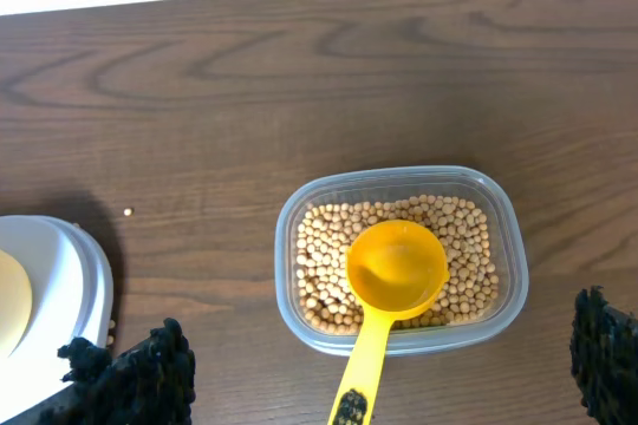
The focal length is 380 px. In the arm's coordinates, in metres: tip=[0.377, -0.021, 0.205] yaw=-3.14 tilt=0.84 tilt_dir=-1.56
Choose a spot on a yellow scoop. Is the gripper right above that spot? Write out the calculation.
Yellow scoop: at (398, 276)
Going straight down, the gripper lands at: (369, 365)
Gap right in the image: about 0.018 m
Gap up in the image: about 0.055 m
Image right, in the arm's axes = (cos(yaw), sin(yaw)) = (cos(-3.14), sin(-3.14)) = (-1.000, -0.002)
Image up, in the arm's axes = (-sin(yaw), cos(yaw)) = (0.002, -1.000)
Move = gap right * image right + gap up * image up = 0.018 * (-1.000, -0.002) + 0.055 * (0.002, -1.000) = (-0.018, -0.055) m
Goal = tip + move = (0.377, -0.021) + (-0.018, -0.055) = (0.359, -0.076) m
Length of the move = sqrt((-0.018)^2 + (-0.055)^2) = 0.058 m
Lined up (within 0.02 m)? 0.058 >= 0.02, so no
